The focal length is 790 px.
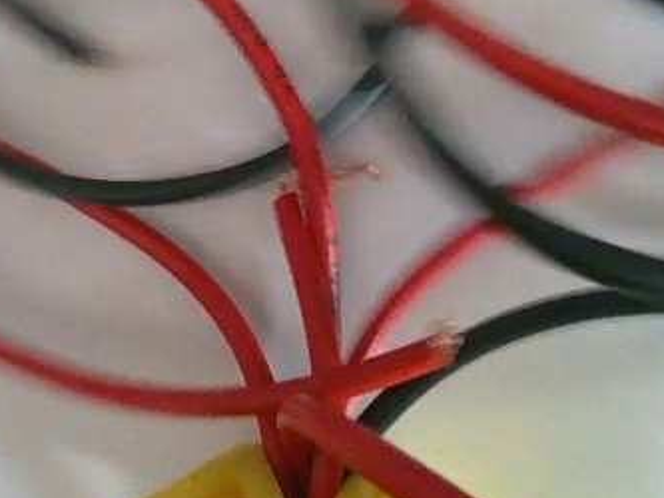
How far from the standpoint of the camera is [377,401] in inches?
3.76

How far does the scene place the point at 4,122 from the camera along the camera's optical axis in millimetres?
98

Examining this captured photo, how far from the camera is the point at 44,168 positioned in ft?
0.32

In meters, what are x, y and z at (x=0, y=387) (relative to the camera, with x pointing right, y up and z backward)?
(-0.043, -0.018, -0.102)

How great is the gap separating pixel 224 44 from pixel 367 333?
0.128ft

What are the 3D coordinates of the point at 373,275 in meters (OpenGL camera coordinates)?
(0.005, -0.003, -0.094)

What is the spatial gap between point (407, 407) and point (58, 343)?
0.04 m

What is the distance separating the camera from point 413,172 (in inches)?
3.62

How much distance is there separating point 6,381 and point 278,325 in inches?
1.45

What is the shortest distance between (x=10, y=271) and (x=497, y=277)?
6.1 centimetres

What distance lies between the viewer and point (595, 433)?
92mm

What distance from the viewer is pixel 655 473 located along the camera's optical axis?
92 millimetres

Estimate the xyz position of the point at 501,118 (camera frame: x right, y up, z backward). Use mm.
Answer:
(19, 15, -90)

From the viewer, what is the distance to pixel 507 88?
0.09 m

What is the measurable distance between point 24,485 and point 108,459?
13 mm

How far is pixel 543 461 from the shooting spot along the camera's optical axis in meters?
0.09

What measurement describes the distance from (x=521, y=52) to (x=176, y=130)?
0.137ft

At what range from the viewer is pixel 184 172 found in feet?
0.31
